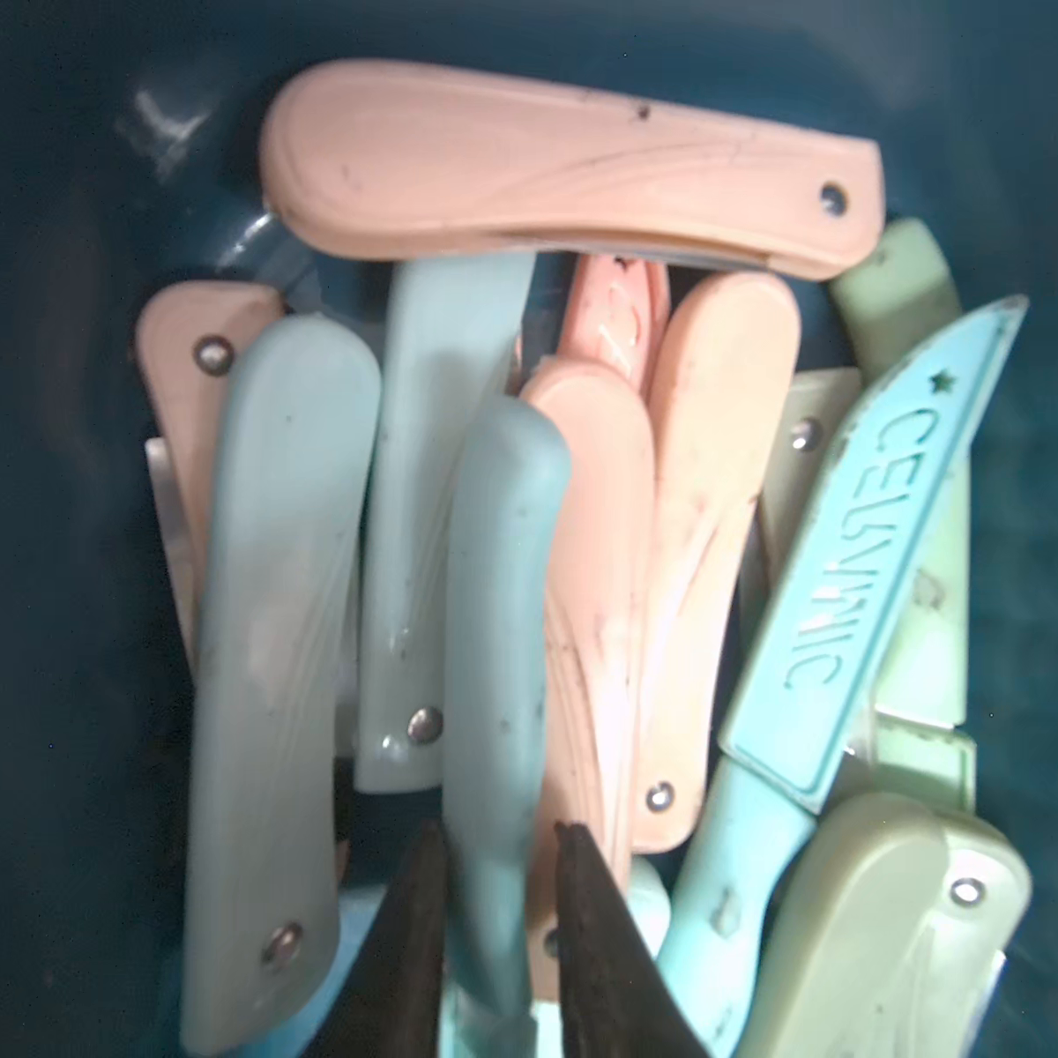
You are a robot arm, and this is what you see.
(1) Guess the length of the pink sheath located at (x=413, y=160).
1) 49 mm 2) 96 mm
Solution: 2)
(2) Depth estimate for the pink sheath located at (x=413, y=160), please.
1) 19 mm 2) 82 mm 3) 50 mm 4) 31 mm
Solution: 2)
